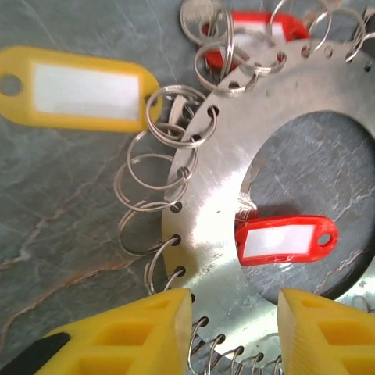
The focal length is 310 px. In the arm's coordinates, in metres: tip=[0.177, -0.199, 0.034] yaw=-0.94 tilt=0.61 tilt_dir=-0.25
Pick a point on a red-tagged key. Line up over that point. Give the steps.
Red-tagged key: pixel (285, 240)
Spot straight below the gripper: (208, 279)
Gap right in the picture ~ 0.033 m
Gap up in the picture ~ 0.011 m
Picture right, in the arm's axes = (cos(yaw), sin(yaw)) = (cos(-0.94), sin(-0.94)) = (0.590, -0.808)
Picture up, in the arm's axes = (-sin(yaw), cos(yaw)) = (0.808, 0.590)
Move = gap right * picture right + gap up * picture up = 0.033 * (0.590, -0.808) + 0.011 * (0.808, 0.590) = (0.028, -0.020) m
Target = tip + move = (0.177, -0.199) + (0.028, -0.020) = (0.205, -0.219) m
Distance to move = sqrt(0.028**2 + (-0.020)**2) = 0.034 m
Lined up before moving (within 0.02 m)? 0.034 >= 0.02, so no
